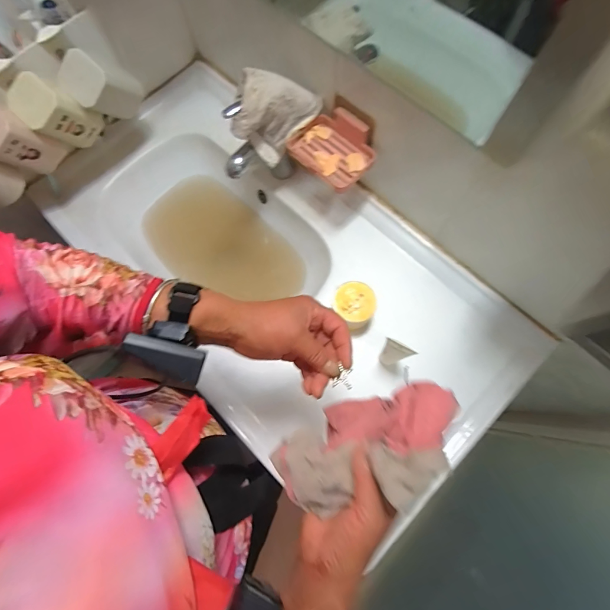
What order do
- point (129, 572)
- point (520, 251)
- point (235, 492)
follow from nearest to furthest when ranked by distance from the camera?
point (129, 572) < point (235, 492) < point (520, 251)

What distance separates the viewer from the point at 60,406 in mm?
202

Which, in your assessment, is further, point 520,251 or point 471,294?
point 471,294

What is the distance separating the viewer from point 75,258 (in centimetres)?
30.0

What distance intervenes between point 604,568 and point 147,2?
1.187 meters

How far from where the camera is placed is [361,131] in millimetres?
514

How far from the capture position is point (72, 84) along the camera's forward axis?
50.2cm

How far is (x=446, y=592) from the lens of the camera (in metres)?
0.634

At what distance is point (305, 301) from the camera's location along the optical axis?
0.335 m

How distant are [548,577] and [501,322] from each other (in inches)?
17.58

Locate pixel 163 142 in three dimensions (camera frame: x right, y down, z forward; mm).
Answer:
(-298, -342, 711)

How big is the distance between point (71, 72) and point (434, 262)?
25.19 inches

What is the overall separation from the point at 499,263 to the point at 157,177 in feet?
2.183

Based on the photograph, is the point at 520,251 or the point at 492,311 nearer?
the point at 520,251

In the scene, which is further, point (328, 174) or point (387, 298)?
point (387, 298)

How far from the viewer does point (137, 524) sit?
0.207m

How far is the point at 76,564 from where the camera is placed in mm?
172

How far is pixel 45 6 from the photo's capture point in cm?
46.9

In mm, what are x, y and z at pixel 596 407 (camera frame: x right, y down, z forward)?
(493, 174, 572)

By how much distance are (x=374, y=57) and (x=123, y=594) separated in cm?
76.6

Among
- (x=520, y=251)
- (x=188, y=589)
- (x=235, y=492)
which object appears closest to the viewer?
(x=188, y=589)

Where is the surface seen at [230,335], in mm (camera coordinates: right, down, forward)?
(-71, 29, 323)

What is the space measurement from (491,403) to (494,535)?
0.380 meters
